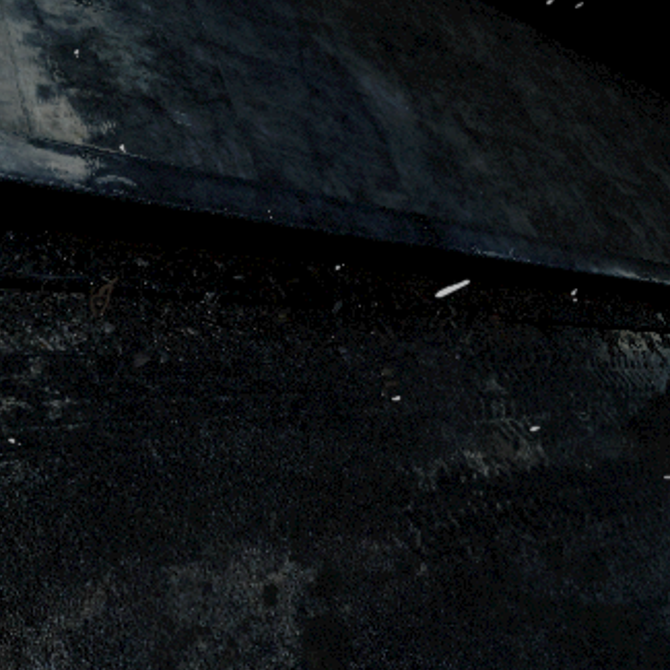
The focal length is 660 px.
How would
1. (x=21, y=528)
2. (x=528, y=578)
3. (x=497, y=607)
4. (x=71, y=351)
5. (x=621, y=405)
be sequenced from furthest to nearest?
1. (x=621, y=405)
2. (x=528, y=578)
3. (x=497, y=607)
4. (x=71, y=351)
5. (x=21, y=528)

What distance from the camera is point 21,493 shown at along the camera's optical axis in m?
2.78

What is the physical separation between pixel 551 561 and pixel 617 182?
5.25m

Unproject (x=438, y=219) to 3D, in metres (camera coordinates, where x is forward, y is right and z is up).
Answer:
(5.08, 0.81, 0.84)

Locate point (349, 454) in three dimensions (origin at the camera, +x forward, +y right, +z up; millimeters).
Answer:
(3684, 97, -692)

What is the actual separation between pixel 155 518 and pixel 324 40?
4386mm

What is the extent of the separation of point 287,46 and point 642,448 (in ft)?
14.0

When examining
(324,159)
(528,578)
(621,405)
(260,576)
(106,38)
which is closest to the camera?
(260,576)

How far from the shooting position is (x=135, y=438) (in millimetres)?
3159

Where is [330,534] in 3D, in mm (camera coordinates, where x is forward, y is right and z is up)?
(3307, -10, -1040)

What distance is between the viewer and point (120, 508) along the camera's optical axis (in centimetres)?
292

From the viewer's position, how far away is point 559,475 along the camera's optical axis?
445cm

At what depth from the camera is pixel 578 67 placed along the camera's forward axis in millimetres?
9349

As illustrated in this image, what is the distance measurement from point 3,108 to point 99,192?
605 millimetres

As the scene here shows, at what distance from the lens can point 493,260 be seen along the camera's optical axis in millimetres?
5214

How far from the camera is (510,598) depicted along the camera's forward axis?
3580 millimetres

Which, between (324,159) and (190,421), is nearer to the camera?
(190,421)

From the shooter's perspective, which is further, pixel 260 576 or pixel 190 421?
pixel 190 421

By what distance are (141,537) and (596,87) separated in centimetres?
889

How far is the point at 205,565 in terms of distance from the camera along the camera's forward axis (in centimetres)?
292

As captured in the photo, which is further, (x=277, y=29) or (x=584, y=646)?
(x=277, y=29)

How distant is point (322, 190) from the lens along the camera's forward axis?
15.1 ft

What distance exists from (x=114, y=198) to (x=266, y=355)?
109 cm
